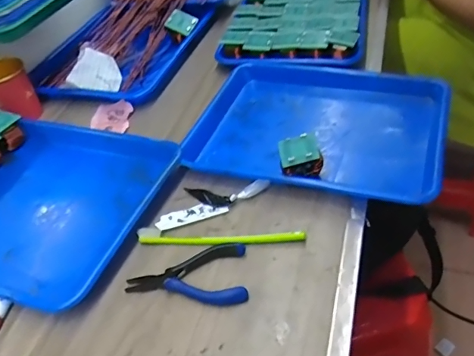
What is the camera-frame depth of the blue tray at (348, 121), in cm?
60.3
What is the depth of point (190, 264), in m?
0.440
